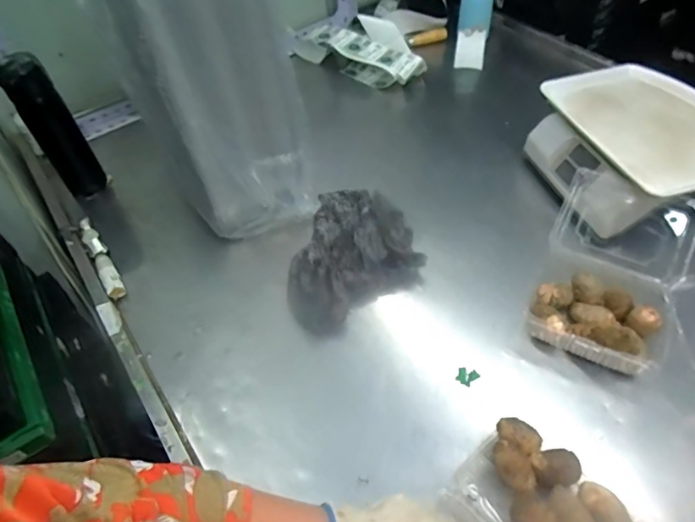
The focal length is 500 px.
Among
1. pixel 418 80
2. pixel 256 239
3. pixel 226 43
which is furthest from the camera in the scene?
pixel 418 80

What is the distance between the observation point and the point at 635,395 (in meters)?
0.603

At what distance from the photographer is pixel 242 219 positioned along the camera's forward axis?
2.474ft

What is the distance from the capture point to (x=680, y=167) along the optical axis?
27.50 inches

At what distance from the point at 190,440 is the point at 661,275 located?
63.7 centimetres

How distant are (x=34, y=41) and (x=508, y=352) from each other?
927 mm

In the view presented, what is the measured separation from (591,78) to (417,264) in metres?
0.441

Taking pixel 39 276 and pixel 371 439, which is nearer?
pixel 371 439

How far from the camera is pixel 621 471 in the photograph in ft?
1.826

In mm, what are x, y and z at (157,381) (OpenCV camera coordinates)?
(-241, 153, 643)

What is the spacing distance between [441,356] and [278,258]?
0.910ft

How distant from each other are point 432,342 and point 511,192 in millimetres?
328

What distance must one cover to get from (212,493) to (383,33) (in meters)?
0.947

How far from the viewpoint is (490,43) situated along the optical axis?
1.163 m

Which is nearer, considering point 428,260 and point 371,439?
point 371,439

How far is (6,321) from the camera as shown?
559 mm

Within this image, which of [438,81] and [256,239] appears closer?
[256,239]

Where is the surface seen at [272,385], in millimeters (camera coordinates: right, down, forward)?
(-95, 157, 639)

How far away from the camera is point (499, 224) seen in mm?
792

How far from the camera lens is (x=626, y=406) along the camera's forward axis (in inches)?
23.58

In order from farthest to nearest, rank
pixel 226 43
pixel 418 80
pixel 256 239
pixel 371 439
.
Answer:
pixel 418 80, pixel 256 239, pixel 226 43, pixel 371 439

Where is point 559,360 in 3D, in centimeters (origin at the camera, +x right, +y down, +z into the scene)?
(27.5, 12.9, 64.8)

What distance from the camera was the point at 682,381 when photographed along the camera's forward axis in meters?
0.586
